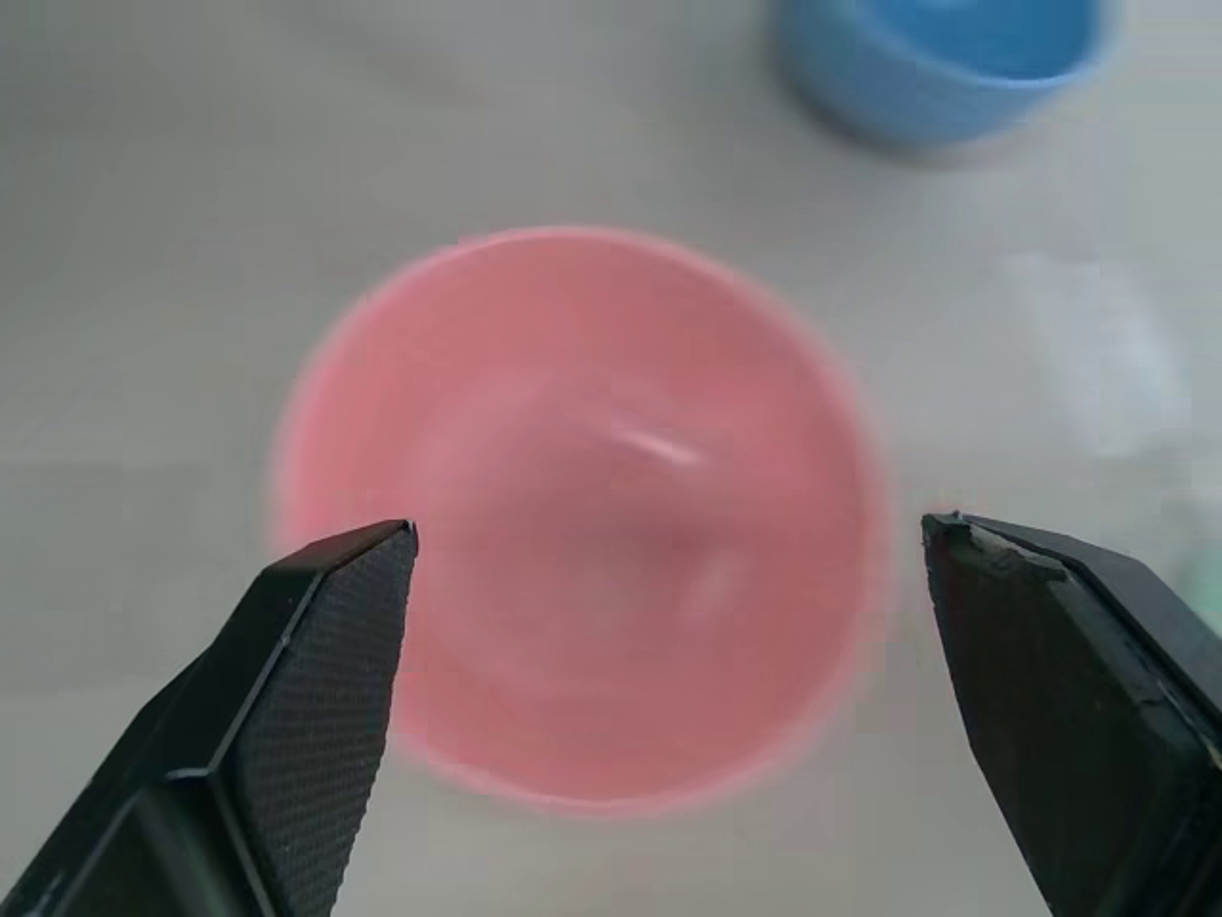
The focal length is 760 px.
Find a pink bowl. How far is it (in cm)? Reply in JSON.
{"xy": [625, 453], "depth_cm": 22.3}
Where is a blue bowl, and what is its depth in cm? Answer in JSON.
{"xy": [913, 71], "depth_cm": 24.5}
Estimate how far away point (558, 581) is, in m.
0.209
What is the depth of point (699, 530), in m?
0.217
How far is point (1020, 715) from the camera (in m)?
0.076
